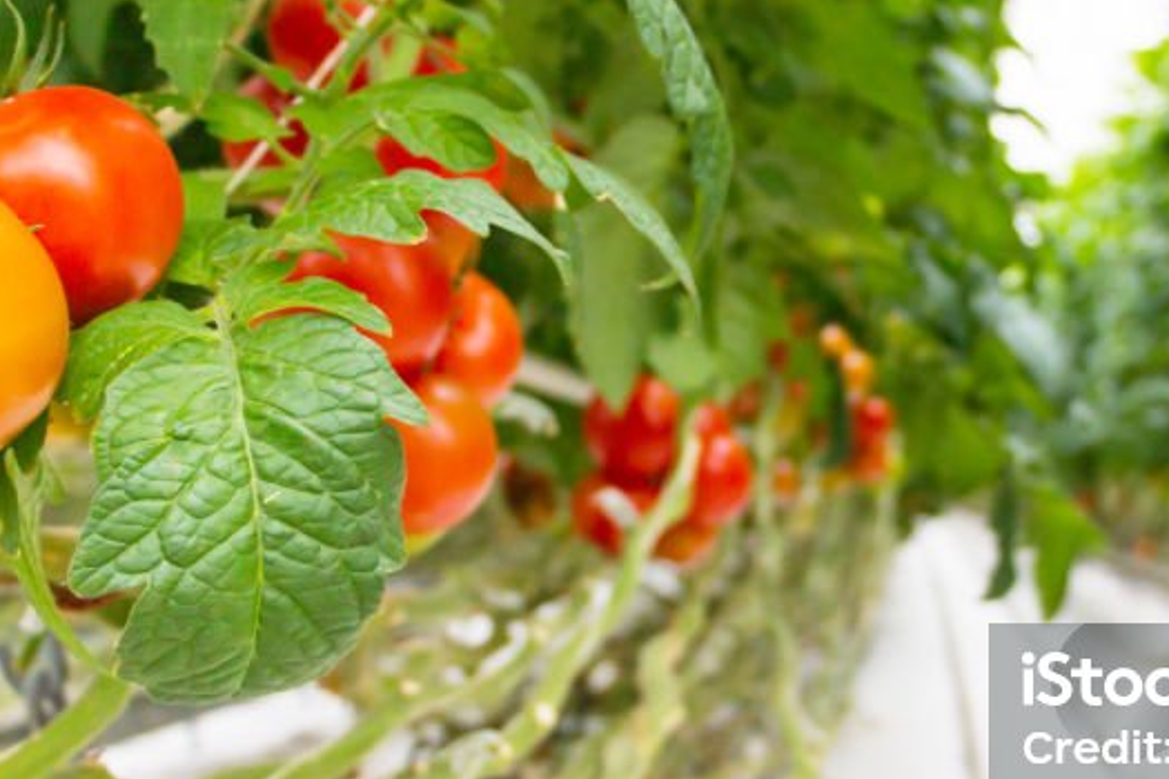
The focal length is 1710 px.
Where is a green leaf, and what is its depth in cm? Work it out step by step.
Location: (246, 508)
Endpoints: (185, 704), (299, 317)
Size in the image = √((299 - 185)² + (704 - 317)²) = 403 px
Real size ≈ 8.0 cm
Distance from the camera = focal length × real size / size in the image = 1710 × 8.0 / 403 = 33.9 cm
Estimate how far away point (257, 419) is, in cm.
34.1
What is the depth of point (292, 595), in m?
0.34
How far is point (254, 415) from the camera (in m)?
0.34
